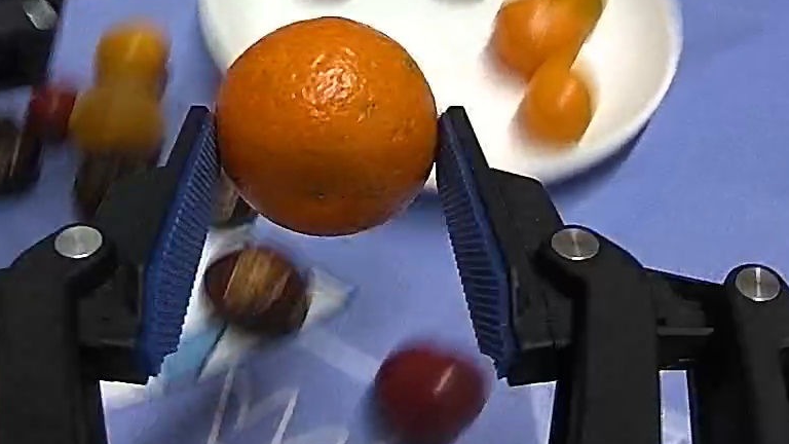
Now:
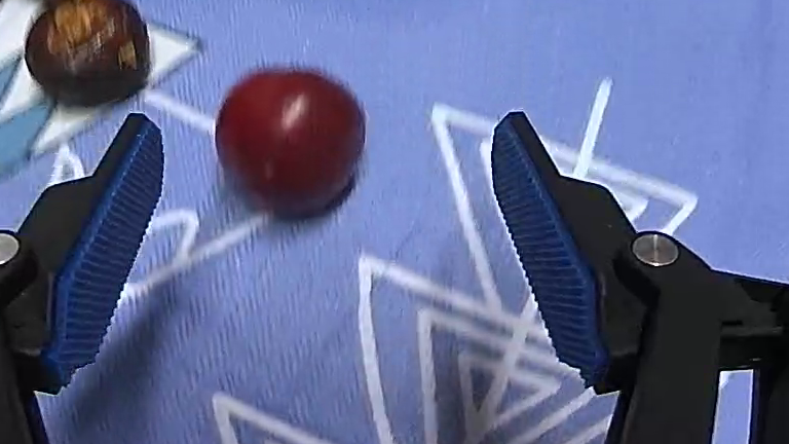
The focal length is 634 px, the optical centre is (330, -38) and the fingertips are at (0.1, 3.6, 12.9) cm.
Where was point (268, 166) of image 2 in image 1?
[413, 413]
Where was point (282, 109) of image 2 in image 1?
[434, 380]
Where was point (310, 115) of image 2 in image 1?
[453, 384]
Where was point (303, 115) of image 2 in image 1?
[448, 384]
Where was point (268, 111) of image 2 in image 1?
[423, 380]
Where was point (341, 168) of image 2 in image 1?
[466, 415]
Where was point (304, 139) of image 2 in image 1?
[445, 399]
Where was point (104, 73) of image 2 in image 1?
[275, 319]
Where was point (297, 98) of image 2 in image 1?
[446, 372]
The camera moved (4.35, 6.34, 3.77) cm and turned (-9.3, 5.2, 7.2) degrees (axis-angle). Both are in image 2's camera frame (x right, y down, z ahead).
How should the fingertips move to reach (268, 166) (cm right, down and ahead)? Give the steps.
Same point in image 1: (413, 413)
Lens distortion: too large to triangulate
Estimated depth: about 14.5 cm
Right of the camera: about -1.5 cm
Down from the camera: about 4.8 cm
Offset = (right, down, depth) - fingertips = (-1.5, 4.8, 14.5) - (0.1, 3.6, 12.9) = (-1.6, 1.2, 1.6) cm
Between the fingers? maybe
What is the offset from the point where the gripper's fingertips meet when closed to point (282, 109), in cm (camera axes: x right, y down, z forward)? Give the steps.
Same point in image 1: (434, 380)
Lens distortion: too large to triangulate
Estimated depth: about 14.8 cm
Right of the camera = (x - centre x) * depth / focal length = (282 - 330) * 14.8 / 634 = -1.1 cm
Down from the camera = (y - centre y) * depth / focal length = (109 - (-38)) * 14.8 / 634 = 3.4 cm
Offset = (right, down, depth) - fingertips = (-1.1, 3.4, 14.8) - (0.1, 3.6, 12.9) = (-1.2, -0.2, 1.9) cm
Between the fingers? no
